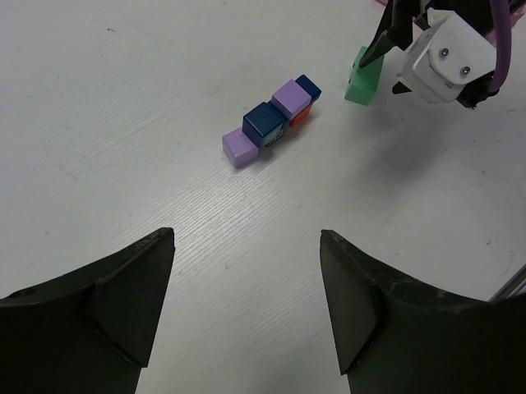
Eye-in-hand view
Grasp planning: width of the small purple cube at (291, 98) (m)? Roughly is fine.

~0.03m

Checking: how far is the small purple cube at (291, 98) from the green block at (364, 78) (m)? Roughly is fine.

~0.11m

